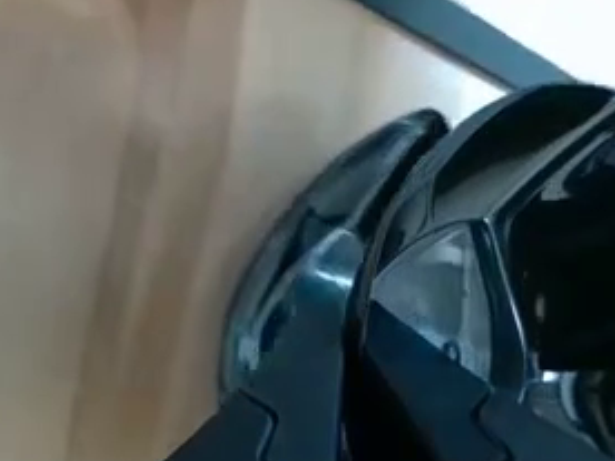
Does the point at (81, 335) lie farther from the camera than the point at (319, 437)? Return a boolean.
Answer: True
Which object has the greater depth, the point at (150, 259) or the point at (324, 112)?
Answer: point at (324, 112)
How far back from the lens is the point at (203, 368), in metres?
Answer: 0.160
Give me the range from the camera to the point at (81, 417). (Unit: metres)
Answer: 0.143
Estimate how far from the lens the point at (277, 128) is. (Unit: metres)
Answer: 0.173
Can you estimate how far the point at (203, 368) is from the point at (81, 335), in metres?
Answer: 0.029
